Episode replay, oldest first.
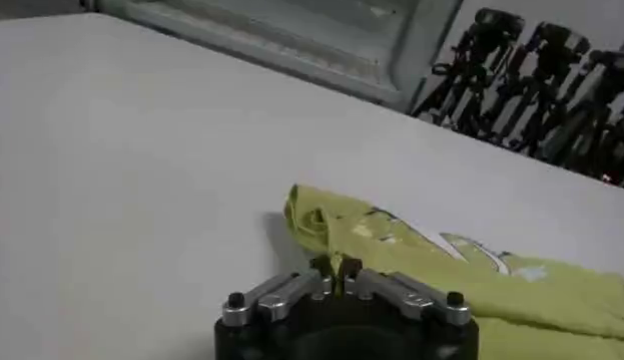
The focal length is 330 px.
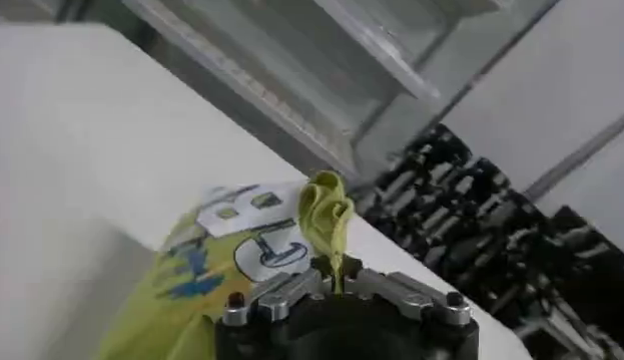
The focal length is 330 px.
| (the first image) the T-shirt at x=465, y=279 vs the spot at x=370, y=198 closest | the T-shirt at x=465, y=279 |
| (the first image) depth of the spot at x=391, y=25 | 132.2 cm |
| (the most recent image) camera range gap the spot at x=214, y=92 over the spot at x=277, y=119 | 29.0 cm |
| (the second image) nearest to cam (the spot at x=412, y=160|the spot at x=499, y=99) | the spot at x=412, y=160 |
